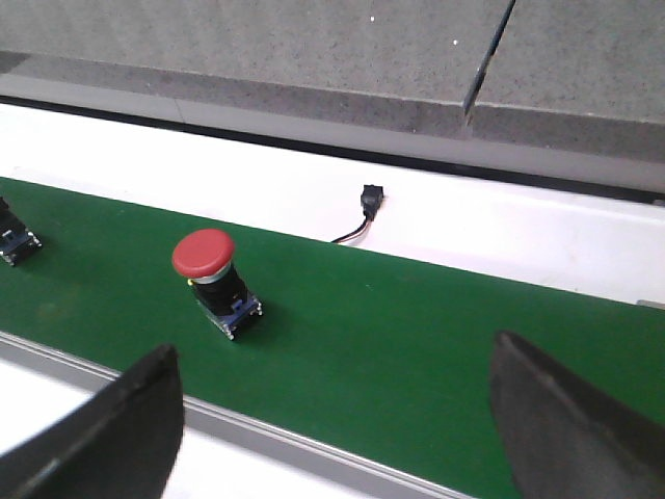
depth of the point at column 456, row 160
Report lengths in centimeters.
53.1 cm.

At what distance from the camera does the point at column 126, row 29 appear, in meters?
0.664 m.

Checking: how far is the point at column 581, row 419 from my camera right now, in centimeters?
7.7 cm.

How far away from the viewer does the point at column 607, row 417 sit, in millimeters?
77 mm.

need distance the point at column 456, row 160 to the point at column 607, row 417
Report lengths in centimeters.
47.5 cm.

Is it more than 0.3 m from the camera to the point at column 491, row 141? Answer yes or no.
Yes.

